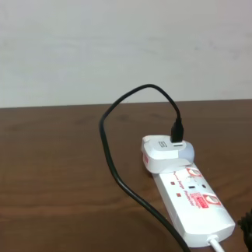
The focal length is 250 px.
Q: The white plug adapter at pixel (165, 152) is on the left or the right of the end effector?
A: right
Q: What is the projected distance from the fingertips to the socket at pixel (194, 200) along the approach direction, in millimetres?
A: 171
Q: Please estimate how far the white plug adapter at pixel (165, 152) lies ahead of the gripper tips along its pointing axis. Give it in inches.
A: 9.2
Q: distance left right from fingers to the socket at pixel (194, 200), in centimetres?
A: right: 9.4
